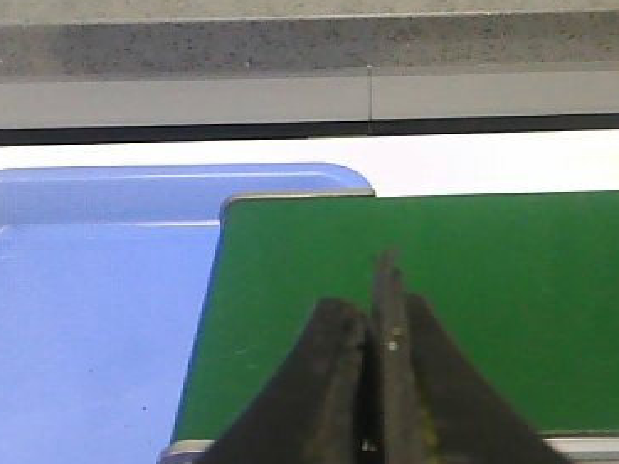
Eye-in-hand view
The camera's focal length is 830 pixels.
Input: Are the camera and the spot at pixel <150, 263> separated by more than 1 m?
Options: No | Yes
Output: No
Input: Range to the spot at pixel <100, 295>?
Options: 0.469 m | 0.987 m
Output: 0.469 m
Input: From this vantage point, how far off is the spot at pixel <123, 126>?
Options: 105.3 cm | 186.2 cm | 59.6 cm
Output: 59.6 cm
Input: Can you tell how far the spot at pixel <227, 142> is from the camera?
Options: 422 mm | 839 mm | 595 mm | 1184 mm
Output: 595 mm
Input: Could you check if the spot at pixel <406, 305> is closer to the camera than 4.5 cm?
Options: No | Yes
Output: No
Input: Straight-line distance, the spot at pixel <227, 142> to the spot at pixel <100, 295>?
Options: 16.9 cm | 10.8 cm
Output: 16.9 cm
